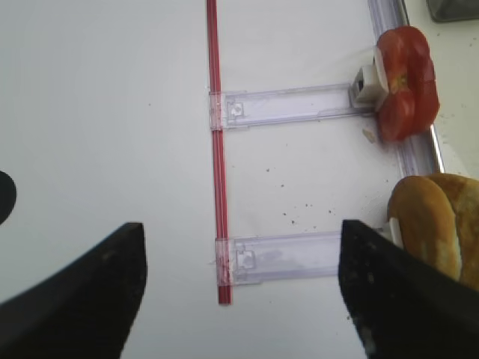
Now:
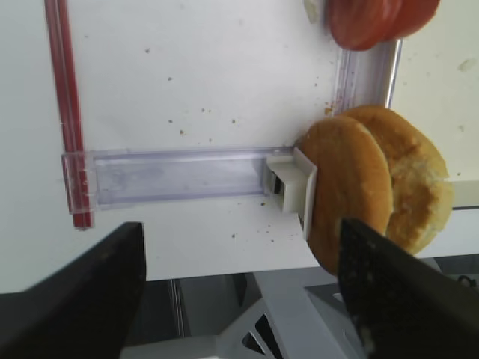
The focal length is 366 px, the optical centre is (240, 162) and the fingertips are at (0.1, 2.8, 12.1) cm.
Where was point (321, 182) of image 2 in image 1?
[404, 228]
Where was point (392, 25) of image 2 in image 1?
[415, 116]
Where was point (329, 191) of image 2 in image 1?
[409, 227]
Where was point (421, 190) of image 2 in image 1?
out of view
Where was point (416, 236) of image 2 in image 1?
out of view
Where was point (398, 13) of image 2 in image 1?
[414, 109]
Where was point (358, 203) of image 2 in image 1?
[426, 216]
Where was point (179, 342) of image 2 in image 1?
out of view
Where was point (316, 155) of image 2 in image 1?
[395, 213]
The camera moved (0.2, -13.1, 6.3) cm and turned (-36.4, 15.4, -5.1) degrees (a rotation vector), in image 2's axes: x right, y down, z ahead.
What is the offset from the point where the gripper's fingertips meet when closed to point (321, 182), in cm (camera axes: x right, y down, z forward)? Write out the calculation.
Same point in image 1: (404, 228)
Lens distortion: small
Corrected for the turn = (404, 228) rotated by (36.4, -15.4, 5.1) degrees = (306, -4)
Disparity in y = -4 - 182 = -186 px
Pixels from centre = -4 - 162 = -166 px
Depth = (focal length × move down - pixels from centre × move ahead) / disparity = (366 × (-13.1) - (-166) × 6.3) / (-186) = (-4794.6 - (-1045.8)) / (-186) = -3748.8 / (-186) = 20.2 cm
Right of the camera = (x - centre x) × depth / focal length = (321 - 240) × 20.2 / 366 = 4.5 cm
Down from the camera = (y - centre y) × depth / focal length = (182 - 162) × 20.2 / 366 = 1.1 cm
From the fingertips = (right, down, depth) - fingertips = (4.5, 1.1, 20.2) - (0.1, 2.8, 12.1) = (4.4, -1.7, 8.1) cm
Between the fingers? no
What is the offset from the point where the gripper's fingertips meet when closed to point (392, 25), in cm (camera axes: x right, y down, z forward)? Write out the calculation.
Same point in image 1: (415, 116)
Lens distortion: small
Corrected for the turn = (415, 116) rotated by (36.4, -15.4, 5.1) degrees = (354, -145)
Disparity in y = -145 - 25 = -170 px
Pixels from centre = -145 - 162 = -307 px
Depth = (focal length × move down - pixels from centre × move ahead) / disparity = (366 × (-13.1) - (-307) × 6.3) / (-170) = (-4794.6 - (-1934.1)) / (-170) = -2860.5 / (-170) = 16.8 cm
Right of the camera = (x - centre x) × depth / focal length = (392 - 240) × 16.8 / 366 = 7.0 cm
Down from the camera = (y - centre y) × depth / focal length = (25 - 162) × 16.8 / 366 = -6.3 cm
From the fingertips = (right, down, depth) - fingertips = (7.0, -6.3, 16.8) - (0.1, 2.8, 12.1) = (6.9, -9.1, 4.7) cm
Between the fingers? no
